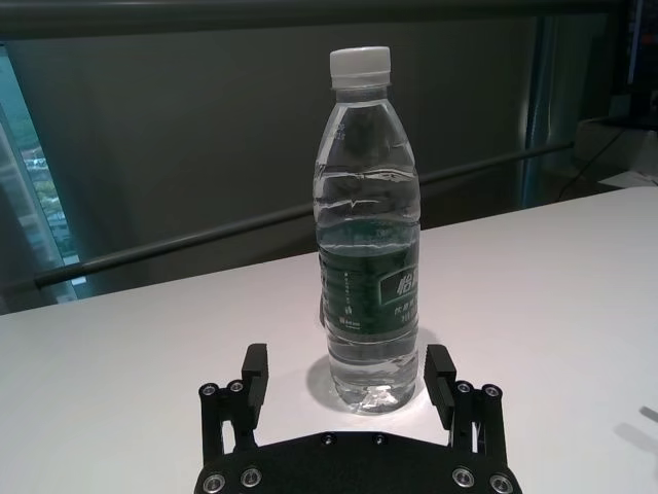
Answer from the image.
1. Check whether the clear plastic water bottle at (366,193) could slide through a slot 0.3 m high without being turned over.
yes
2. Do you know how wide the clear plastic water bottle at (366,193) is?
I'd say 0.059 m.
